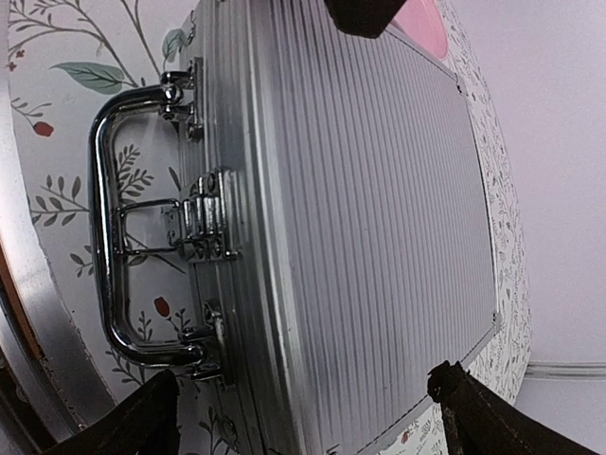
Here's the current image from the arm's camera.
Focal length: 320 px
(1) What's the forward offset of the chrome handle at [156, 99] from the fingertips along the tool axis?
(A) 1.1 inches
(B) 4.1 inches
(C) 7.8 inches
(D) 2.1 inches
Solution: D
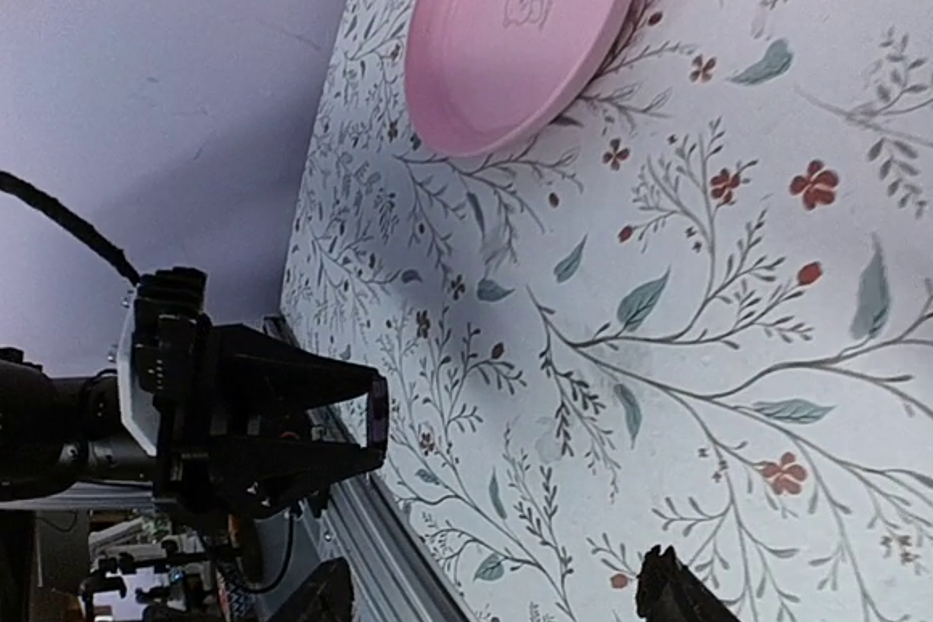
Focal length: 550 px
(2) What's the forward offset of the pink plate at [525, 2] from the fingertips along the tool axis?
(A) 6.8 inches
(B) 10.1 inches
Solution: B
